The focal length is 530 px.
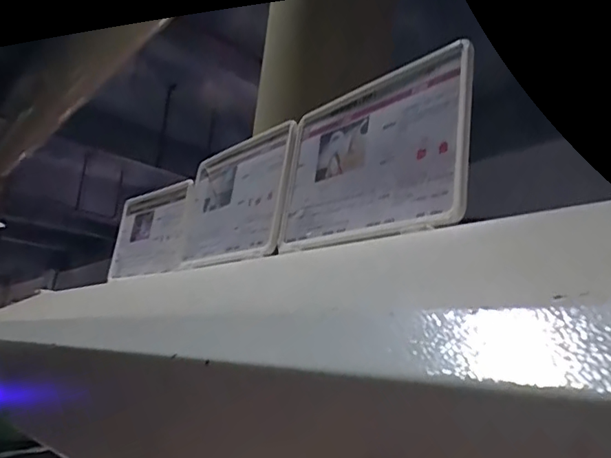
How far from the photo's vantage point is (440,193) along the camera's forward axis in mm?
574

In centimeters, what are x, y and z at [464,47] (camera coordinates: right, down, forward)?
(18.2, -20.7, 60.2)

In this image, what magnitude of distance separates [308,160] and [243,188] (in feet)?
0.559

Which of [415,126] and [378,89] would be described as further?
[378,89]

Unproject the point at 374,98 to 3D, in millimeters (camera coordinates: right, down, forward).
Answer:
(92, -173, 701)

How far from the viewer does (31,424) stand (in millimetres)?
1422

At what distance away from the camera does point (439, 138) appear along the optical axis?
584 mm

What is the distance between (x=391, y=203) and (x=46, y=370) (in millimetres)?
1232

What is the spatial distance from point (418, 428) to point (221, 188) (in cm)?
86.2

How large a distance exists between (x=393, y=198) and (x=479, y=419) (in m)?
0.520

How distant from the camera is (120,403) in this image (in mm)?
1482

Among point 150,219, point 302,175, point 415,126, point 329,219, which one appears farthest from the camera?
point 150,219

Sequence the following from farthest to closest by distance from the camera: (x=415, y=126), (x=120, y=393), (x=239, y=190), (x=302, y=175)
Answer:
(x=120, y=393)
(x=239, y=190)
(x=302, y=175)
(x=415, y=126)

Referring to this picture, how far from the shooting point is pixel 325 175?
74.3 centimetres

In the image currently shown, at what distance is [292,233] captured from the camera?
29.97 inches

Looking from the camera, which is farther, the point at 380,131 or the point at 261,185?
the point at 261,185

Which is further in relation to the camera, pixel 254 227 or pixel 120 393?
pixel 120 393

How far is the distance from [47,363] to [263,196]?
955 millimetres

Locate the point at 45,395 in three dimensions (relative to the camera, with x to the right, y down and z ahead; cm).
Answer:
(-70.6, 45.3, 143.3)

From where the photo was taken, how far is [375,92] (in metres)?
0.710

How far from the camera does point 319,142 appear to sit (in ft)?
2.540

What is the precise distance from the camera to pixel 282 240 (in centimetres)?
78.0

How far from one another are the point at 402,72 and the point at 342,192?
6.64 inches
